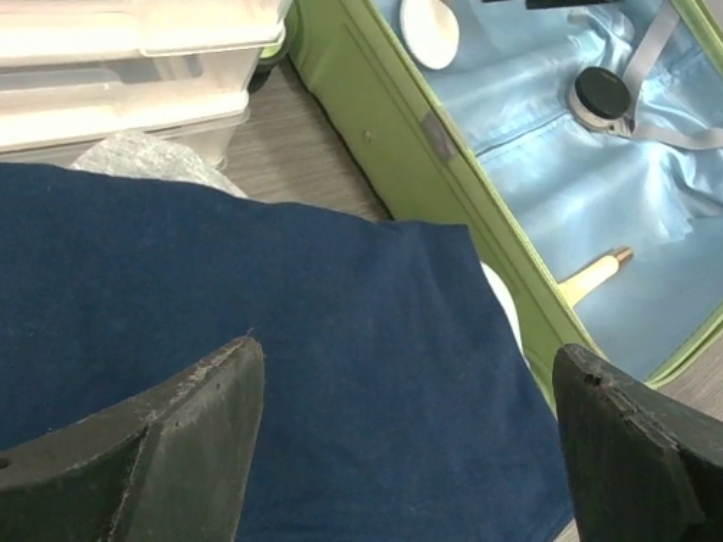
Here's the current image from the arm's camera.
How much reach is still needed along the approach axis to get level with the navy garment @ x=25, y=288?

The remaining forward travel before the fingers are even with the navy garment is 0.05 m.

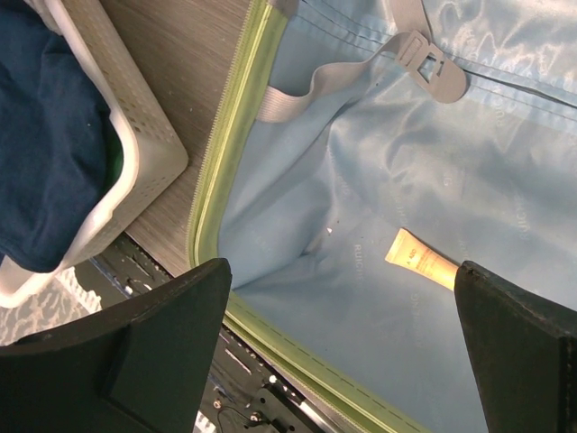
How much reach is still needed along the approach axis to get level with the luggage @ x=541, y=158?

The remaining forward travel before the fingers are even with the luggage @ x=541, y=158 is 0.13 m.

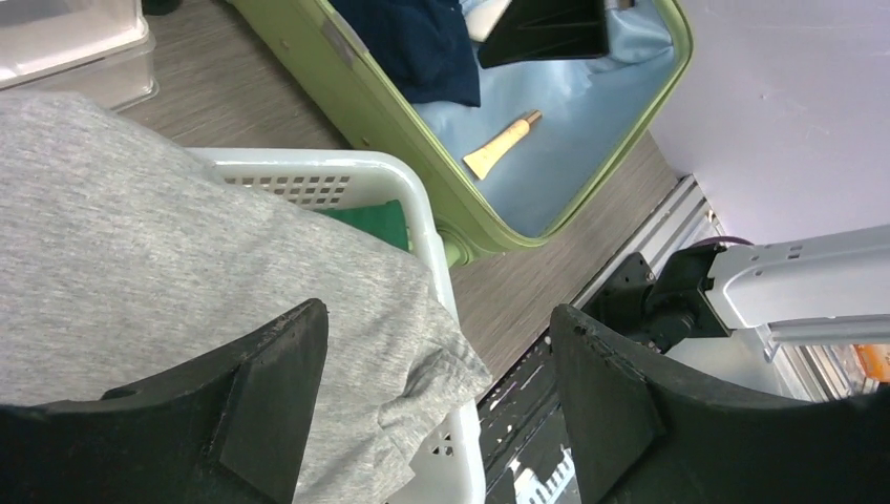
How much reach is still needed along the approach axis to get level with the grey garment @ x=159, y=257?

The remaining forward travel before the fingers are even with the grey garment @ x=159, y=257 is 0.05 m.

